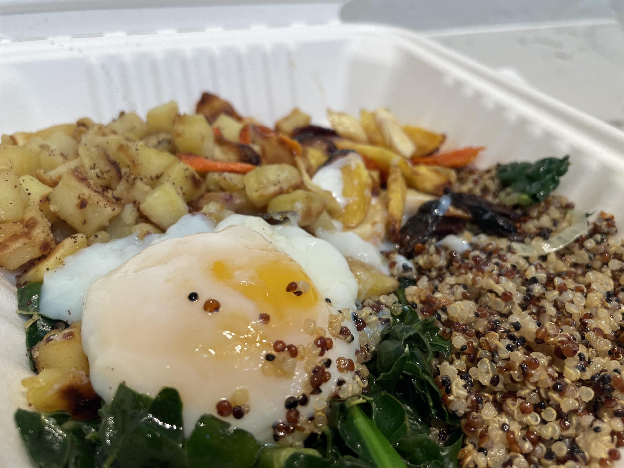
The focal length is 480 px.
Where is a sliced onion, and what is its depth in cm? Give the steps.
Pixel: (556, 239)
Opposite edges: (518, 254), (586, 223)
Apparent size = √((586 - 518)² + (254 - 223)²) = 75 px
Actual size ≈ 2.5 cm
Depth = focal length × actual size / apparent size = 480 × 2.5 / 75 = 16.0 cm
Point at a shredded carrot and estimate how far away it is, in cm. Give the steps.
Pixel: (214, 165)
Opposite edges: (180, 160), (254, 168)
Apparent size = √((254 - 180)² + (168 - 160)²) = 74 px
Actual size ≈ 2.5 cm
Depth = focal length × actual size / apparent size = 480 × 2.5 / 74 = 16.2 cm
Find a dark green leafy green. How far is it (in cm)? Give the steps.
Pixel: (531, 180)
Opposite edges: (499, 197), (568, 165)
Apparent size = √((568 - 499)² + (197 - 165)²) = 76 px
Actual size ≈ 2.8 cm
Depth = focal length × actual size / apparent size = 480 × 2.8 / 76 = 17.7 cm
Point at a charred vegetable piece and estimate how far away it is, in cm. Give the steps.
Pixel: (482, 203)
Opposite edges: (447, 192), (523, 215)
Apparent size = √((523 - 447)² + (215 - 192)²) = 79 px
Actual size ≈ 2.9 cm
Depth = focal length × actual size / apparent size = 480 × 2.9 / 79 = 17.6 cm
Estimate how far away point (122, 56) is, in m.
0.20
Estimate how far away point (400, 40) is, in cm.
24.5
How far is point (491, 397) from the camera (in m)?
0.12
